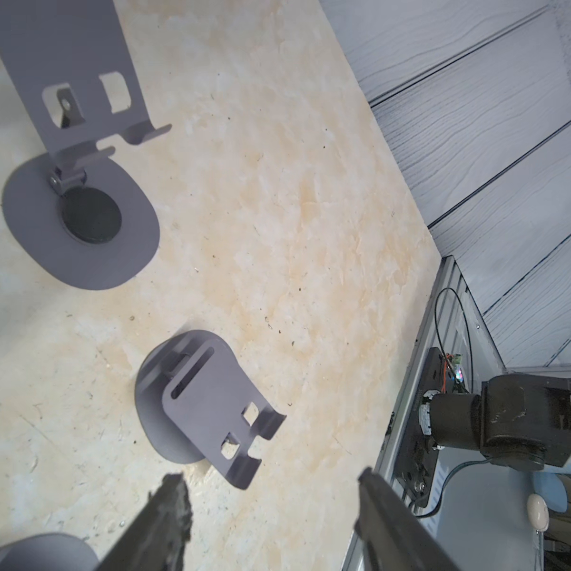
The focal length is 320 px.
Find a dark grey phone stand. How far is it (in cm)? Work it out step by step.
Pixel: (195, 393)
Edge pixels: (139, 369), (269, 439)
Size in pixels = sqrt((269 - 139)**2 + (439 - 369)**2) = 148 px
True size ~ 10.5 cm
Depth = focal length * true size / size in pixels = 320 * 10.5 / 148 = 22.7 cm
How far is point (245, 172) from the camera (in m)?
0.301
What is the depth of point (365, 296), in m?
0.399
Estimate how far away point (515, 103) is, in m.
0.437
